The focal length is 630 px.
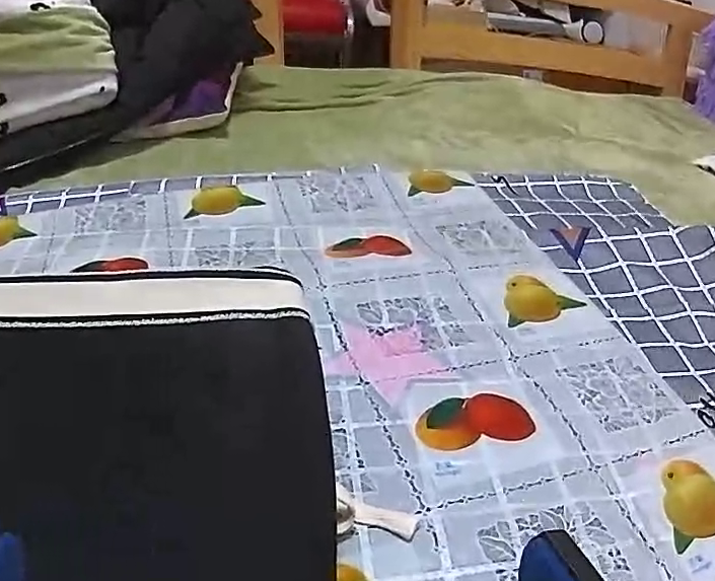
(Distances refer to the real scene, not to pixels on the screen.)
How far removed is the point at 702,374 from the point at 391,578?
331 millimetres

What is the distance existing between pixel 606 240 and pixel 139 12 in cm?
75.3

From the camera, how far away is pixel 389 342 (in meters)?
0.482

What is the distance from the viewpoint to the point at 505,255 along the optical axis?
1.977 ft

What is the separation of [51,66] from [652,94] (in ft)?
4.122

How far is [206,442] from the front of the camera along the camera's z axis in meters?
0.320

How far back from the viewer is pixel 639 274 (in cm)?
58.4

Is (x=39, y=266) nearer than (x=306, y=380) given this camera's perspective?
No

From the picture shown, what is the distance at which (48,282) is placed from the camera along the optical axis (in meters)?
0.403

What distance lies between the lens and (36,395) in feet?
1.102

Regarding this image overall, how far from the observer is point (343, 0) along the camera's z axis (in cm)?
193.8

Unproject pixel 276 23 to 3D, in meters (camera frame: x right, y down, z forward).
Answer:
(-0.142, -0.520, 1.131)

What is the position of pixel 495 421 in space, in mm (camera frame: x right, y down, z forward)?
(95, 86, 410)

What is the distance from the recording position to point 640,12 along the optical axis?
1.196m

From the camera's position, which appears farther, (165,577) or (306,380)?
(306,380)

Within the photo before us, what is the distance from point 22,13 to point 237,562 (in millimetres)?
735

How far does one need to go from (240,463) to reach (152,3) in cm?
82.5

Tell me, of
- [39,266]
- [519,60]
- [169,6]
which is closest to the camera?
[39,266]

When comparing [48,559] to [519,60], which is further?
[519,60]

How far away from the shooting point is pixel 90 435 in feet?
1.039

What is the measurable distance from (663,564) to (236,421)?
0.264m

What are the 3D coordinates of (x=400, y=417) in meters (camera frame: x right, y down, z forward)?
(0.029, 0.084, 0.412)

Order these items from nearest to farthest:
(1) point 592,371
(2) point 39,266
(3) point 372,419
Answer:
(3) point 372,419
(1) point 592,371
(2) point 39,266
